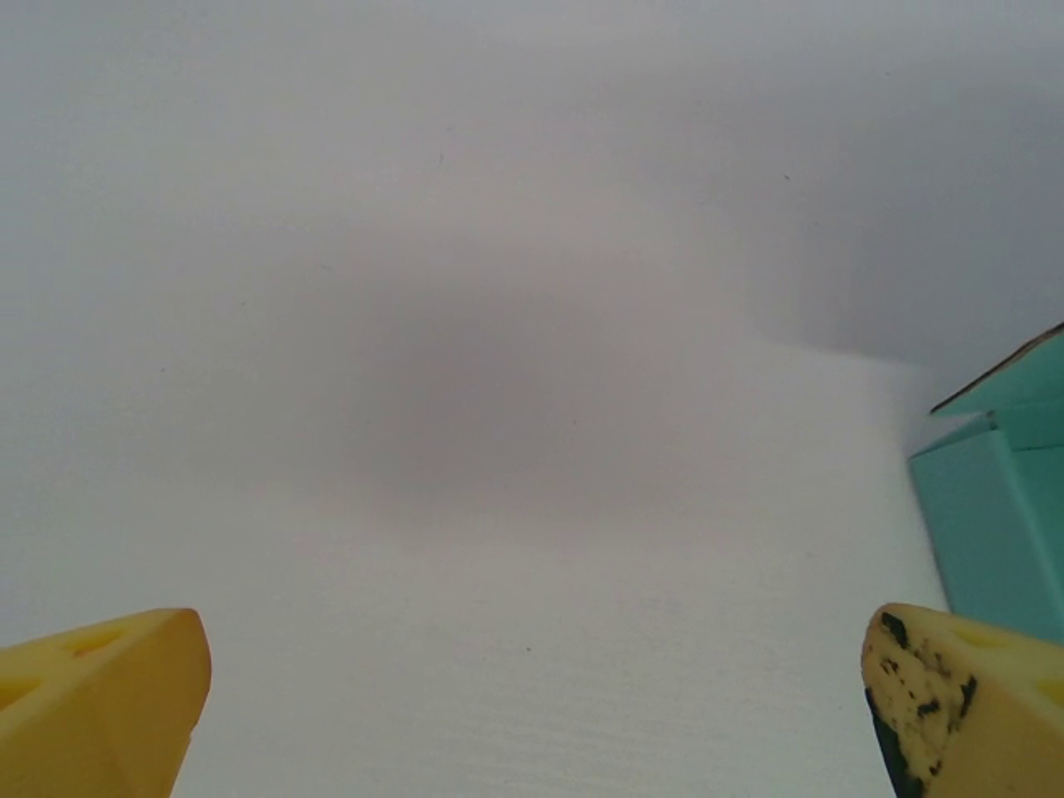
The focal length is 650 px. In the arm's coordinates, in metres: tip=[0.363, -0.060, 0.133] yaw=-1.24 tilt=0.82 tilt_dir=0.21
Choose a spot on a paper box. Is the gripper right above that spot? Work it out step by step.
Paper box: pixel (998, 516)
Where the gripper would land: (490, 642)
Error right in the picture ≈ 0.154 m
Error up in the picture ≈ 0.037 m
Picture right, in the arm's axes = (cos(yaw), sin(yaw)) = (cos(-1.24), sin(-1.24)) = (0.325, -0.946)
Picture up, in the arm's axes = (-sin(yaw), cos(yaw)) = (0.946, 0.325)
Move = error right × picture right + error up × picture up = 0.154 × (0.325, -0.946) + 0.037 × (0.946, 0.325) = (0.085, -0.134) m
Target = tip + move = (0.363, -0.060) + (0.085, -0.134) = (0.448, -0.194) m
Distance to move = √(0.085² + (-0.134)²) = 0.159 m
Lined up (within 0.02 m)? 0.159 ≥ 0.02, so no
